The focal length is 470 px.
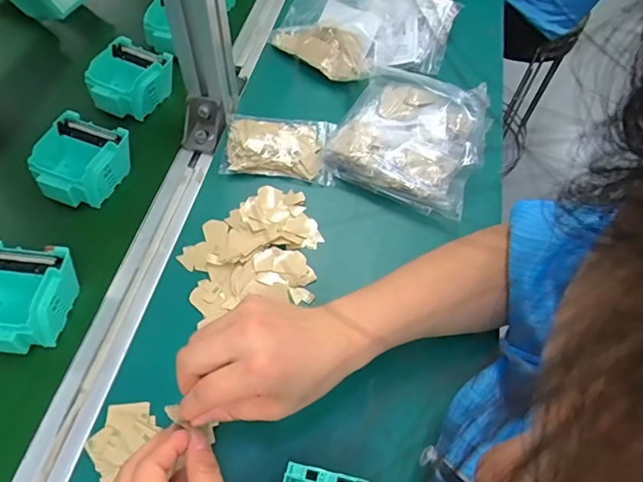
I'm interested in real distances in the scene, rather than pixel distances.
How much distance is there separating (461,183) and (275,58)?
0.911 ft

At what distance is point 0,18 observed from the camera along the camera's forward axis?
59.8 cm

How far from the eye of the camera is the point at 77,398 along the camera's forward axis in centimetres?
36.1

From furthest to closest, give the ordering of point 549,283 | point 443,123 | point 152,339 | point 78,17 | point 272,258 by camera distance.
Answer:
point 78,17
point 443,123
point 272,258
point 152,339
point 549,283

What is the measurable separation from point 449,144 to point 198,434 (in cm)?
34.9

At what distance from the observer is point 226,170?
472 millimetres

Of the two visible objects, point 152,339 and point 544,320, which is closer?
point 544,320

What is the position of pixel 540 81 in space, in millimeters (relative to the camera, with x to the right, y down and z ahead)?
(553, -402, 1180)

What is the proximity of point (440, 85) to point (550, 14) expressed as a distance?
21.84 inches

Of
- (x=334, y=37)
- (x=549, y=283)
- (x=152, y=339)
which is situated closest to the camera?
(x=549, y=283)

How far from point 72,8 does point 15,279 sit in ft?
1.268

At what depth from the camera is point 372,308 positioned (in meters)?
0.332

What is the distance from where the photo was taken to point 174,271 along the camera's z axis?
419mm

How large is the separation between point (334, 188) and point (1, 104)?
378 millimetres

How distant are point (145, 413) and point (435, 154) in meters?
0.347

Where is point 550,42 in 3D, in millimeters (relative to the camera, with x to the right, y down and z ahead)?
(474, -411, 967)

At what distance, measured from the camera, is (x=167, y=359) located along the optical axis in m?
0.381

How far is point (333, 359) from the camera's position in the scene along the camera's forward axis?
0.295 metres

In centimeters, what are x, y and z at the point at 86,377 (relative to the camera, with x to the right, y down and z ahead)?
(-18.6, 10.8, 36.9)

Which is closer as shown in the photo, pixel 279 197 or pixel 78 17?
pixel 279 197

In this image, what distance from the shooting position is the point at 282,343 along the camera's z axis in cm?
28.0

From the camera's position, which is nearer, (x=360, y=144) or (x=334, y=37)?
(x=360, y=144)

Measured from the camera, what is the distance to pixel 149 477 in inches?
9.89
